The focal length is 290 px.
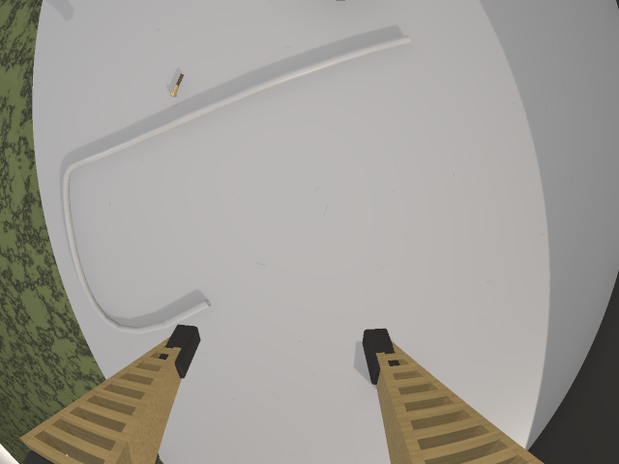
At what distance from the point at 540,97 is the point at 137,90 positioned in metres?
0.343

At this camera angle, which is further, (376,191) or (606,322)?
(606,322)

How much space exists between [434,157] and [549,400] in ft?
1.703

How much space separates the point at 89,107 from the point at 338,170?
20.6 centimetres

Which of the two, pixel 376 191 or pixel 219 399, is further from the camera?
pixel 219 399

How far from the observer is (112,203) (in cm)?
19.2

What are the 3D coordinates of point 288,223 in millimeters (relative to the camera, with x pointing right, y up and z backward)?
(-15, 6, -206)

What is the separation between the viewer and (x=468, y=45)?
17.3 centimetres

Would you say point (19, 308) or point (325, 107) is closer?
point (325, 107)

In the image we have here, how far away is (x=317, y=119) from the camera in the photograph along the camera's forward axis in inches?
7.35

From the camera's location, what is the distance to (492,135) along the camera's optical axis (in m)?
0.196

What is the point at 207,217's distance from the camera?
0.660ft

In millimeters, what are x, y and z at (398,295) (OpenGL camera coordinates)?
(75, -53, -230)

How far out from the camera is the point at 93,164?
7.14 inches

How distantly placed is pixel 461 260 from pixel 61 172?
357 millimetres

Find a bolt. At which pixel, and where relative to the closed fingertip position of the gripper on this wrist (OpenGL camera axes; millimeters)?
(177,86), offset (-81, 141, -68)

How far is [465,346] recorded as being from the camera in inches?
10.07

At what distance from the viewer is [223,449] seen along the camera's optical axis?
28.4 centimetres
